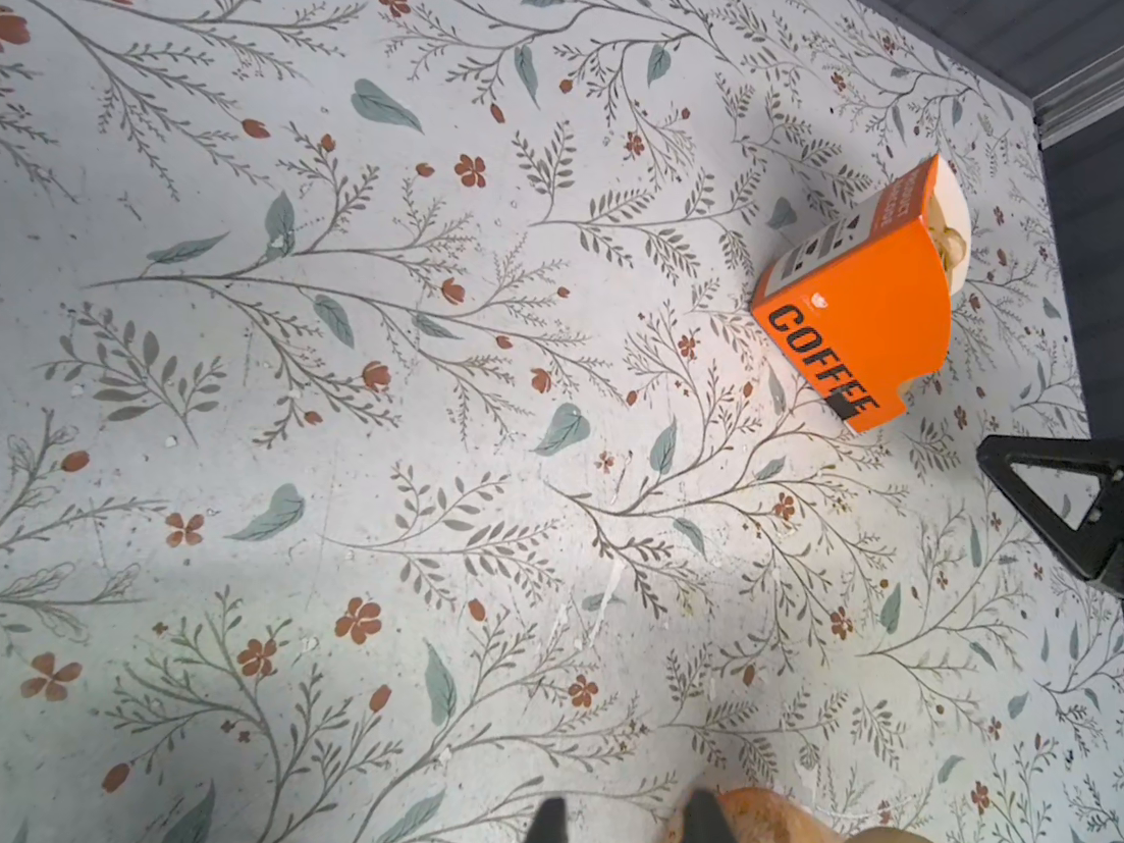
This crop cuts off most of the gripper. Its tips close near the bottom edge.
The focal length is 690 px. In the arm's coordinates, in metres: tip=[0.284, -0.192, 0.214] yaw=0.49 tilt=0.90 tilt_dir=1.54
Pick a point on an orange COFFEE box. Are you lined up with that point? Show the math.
Orange COFFEE box: at (852, 298)
Going straight down, the gripper lands at: (326, 724)
Offset right in the image ≈ 0.236 m
Offset up in the image ≈ 0.198 m
Image right, in the arm's axes = (cos(yaw), sin(yaw)) = (cos(0.49), sin(0.49)) = (0.882, 0.471)
Image up, in the arm's axes = (-sin(yaw), cos(yaw)) = (-0.471, 0.882)
Move = offset right · image right + offset up · image up = 0.236 · (0.882, 0.471) + 0.198 · (-0.471, 0.882) = (0.115, 0.286) m
Goal = tip + move = (0.284, -0.192) + (0.115, 0.286) = (0.399, 0.094) m
Distance to move = √(0.115² + 0.286²) = 0.308 m
Lined up (within 0.02 m)? 0.308 ≥ 0.02, so no
